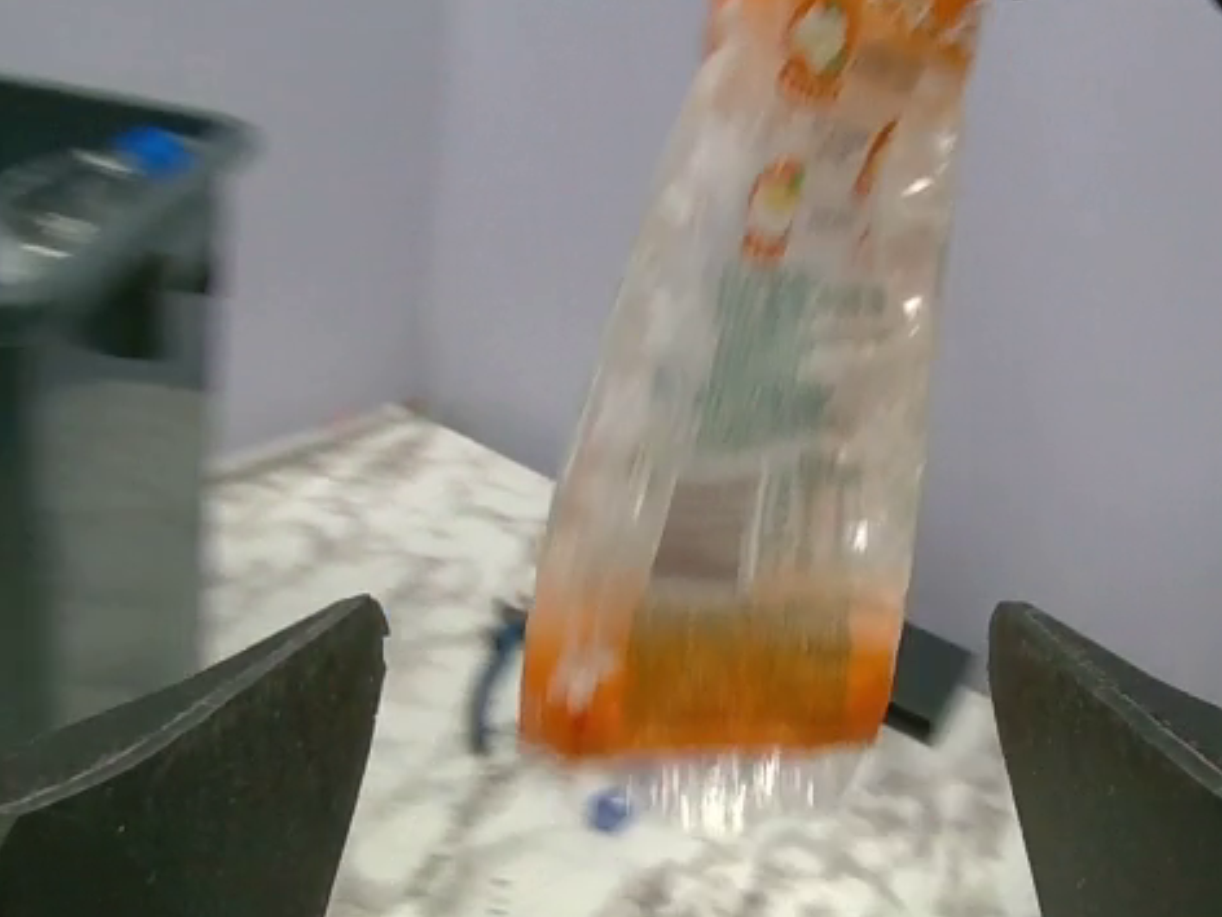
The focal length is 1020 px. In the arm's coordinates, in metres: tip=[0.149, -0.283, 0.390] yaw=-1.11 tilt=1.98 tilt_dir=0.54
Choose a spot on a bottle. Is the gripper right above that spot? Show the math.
Bottle: pixel (762, 382)
Going straight down, the gripper lands: below the picture
Error right in the picture ≈ 0.008 m
Error up in the picture ≈ 0.053 m
Picture right, in the arm's axes = (cos(yaw), sin(yaw)) = (cos(-1.11), sin(-1.11)) = (0.445, -0.896)
Picture up, in the arm's axes = (-sin(yaw), cos(yaw)) = (0.896, 0.445)
Move = error right × picture right + error up × picture up = 0.008 × (0.445, -0.896) + 0.053 × (0.896, 0.445) = (0.051, 0.016) m
New position = tip + move = (0.149, -0.283) + (0.051, 0.016) = (0.200, -0.267) m
Distance to move = √(0.051² + 0.016²) = 0.053 m
Lined up (within 0.02 m)? 0.053 ≥ 0.02, so no
